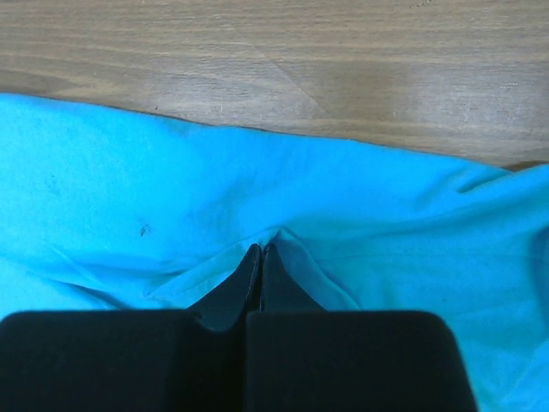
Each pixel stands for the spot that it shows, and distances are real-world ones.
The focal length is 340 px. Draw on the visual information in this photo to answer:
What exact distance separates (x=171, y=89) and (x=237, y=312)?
0.125 meters

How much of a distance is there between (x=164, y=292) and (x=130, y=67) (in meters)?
0.116

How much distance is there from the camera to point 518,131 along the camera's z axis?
0.425ft

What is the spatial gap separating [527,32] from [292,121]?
93 millimetres

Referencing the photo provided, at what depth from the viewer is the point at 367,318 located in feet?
0.111

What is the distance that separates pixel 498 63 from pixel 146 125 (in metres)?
0.152

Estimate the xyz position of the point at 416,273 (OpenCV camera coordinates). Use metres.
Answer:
(0.060, 0.028, 0.145)

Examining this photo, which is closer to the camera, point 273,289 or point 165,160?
point 273,289

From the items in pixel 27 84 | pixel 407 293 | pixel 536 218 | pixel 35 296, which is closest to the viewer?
pixel 536 218

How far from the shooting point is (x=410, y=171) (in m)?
0.137

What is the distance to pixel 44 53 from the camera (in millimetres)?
175

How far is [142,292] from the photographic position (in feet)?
0.605

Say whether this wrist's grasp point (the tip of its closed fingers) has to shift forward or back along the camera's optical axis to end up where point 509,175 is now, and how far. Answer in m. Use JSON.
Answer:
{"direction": "back", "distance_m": 0.024}

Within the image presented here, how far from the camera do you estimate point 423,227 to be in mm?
137

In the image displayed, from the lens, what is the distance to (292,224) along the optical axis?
0.153 m

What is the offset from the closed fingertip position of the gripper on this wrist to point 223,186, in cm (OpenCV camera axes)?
(-1.9, -2.9, 0.7)

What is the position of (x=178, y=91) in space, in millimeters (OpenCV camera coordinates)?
(-47, -56, 161)

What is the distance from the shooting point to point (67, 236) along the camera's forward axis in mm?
195

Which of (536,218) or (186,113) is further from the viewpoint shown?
(186,113)

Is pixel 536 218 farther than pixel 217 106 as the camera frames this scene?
No

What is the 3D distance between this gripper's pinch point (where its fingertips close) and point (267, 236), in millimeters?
10

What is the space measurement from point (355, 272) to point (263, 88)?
93mm

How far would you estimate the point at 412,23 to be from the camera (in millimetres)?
130

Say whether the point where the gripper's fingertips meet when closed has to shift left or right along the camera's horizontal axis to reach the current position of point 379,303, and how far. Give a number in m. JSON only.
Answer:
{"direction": "right", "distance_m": 0.052}

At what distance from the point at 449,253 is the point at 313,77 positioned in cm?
9.3

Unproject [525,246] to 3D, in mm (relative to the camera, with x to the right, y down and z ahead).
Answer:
(96, 15, 128)

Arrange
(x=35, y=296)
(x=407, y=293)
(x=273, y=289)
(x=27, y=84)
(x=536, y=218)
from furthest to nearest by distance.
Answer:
(x=35, y=296) → (x=27, y=84) → (x=407, y=293) → (x=536, y=218) → (x=273, y=289)
